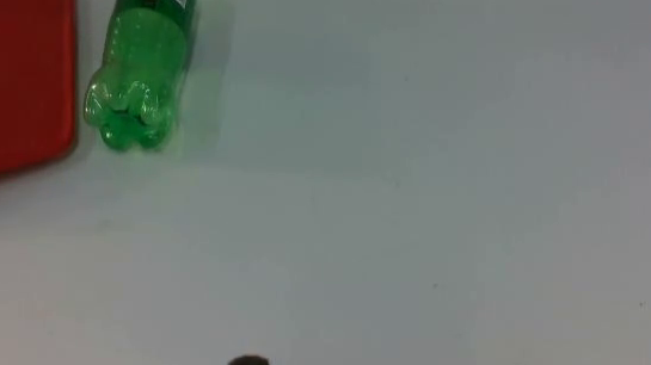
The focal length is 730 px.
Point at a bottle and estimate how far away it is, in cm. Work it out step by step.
Location: (130, 99)
Edge pixels: (108, 30), (189, 50)
Span in pixels = √((189 − 108)² + (50 − 30)²) = 83 px
Actual span ≈ 6.0 cm
Depth = focal length × actual span ÷ span in pixels = 730 × 6.0 ÷ 83 = 52.8 cm
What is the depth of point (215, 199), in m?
0.494
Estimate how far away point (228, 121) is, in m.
0.543
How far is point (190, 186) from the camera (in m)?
0.503
